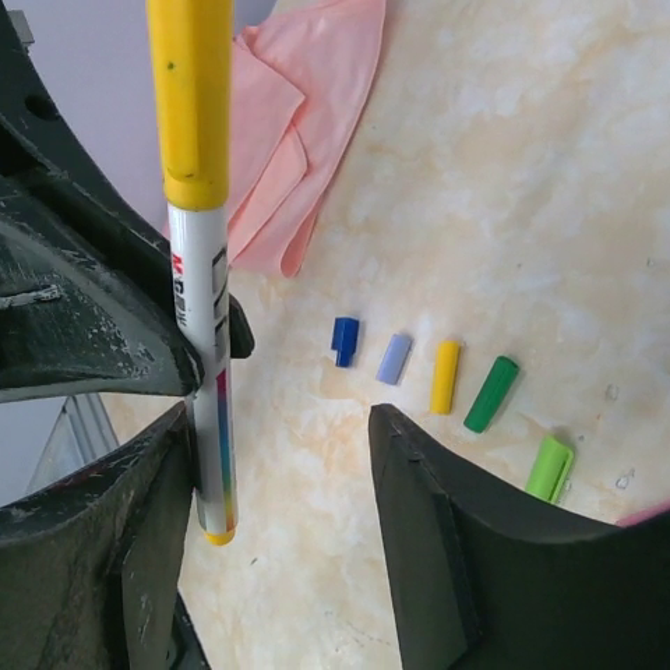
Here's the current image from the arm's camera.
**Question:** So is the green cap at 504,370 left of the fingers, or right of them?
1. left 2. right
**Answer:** 2.

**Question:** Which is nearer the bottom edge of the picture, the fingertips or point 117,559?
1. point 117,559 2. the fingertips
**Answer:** 1.

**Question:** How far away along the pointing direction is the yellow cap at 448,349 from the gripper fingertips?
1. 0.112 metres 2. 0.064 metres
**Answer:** 1.

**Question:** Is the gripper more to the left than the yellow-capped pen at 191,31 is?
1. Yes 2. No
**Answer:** 2.

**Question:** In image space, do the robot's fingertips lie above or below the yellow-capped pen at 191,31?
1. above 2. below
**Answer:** 2.

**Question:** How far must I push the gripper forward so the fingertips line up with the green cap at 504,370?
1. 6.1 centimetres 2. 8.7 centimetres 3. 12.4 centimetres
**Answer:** 2.

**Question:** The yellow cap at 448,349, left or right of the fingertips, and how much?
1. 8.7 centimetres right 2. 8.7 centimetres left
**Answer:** 1.

